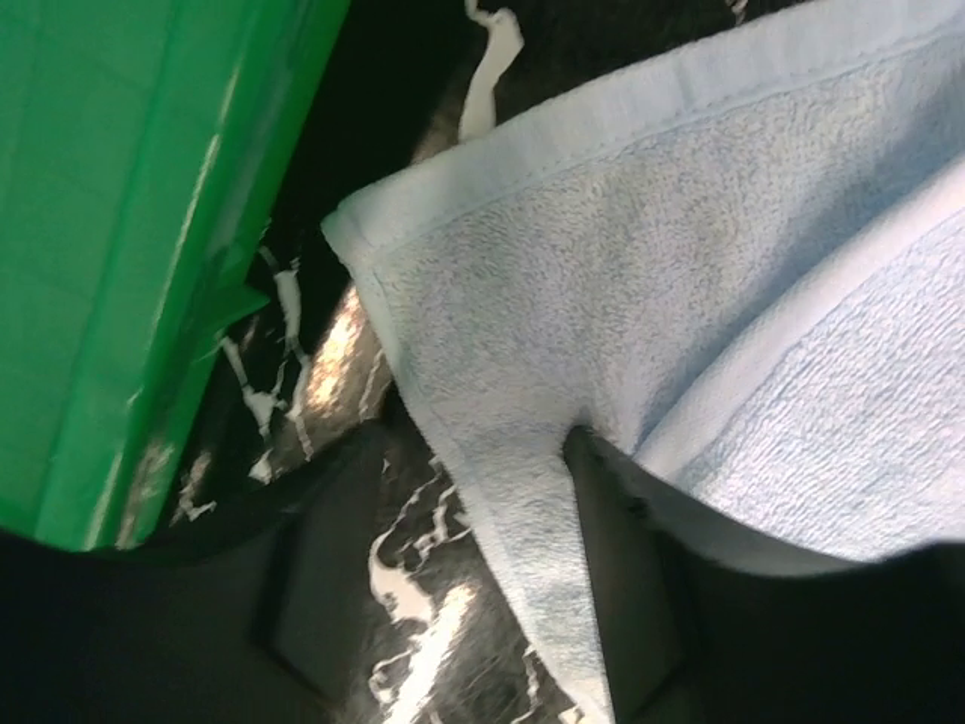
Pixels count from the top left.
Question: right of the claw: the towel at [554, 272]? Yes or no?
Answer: yes

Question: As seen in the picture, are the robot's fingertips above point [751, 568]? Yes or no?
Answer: yes

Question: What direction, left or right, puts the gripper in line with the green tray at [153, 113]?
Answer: left

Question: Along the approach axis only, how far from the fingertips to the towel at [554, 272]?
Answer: 0.9 inches

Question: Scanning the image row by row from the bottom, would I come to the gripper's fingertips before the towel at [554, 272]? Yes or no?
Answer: yes

